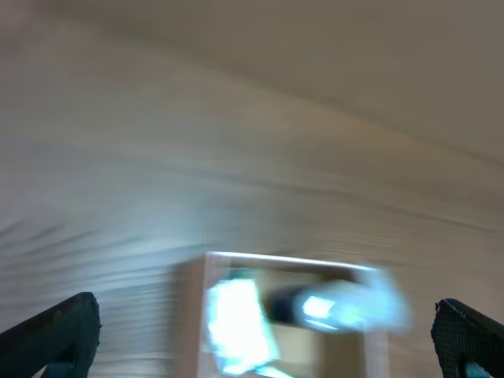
lateral and vertical gripper move to the box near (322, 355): 7 cm to the right, then 29 cm down
gripper approach offset of the box: 21 cm
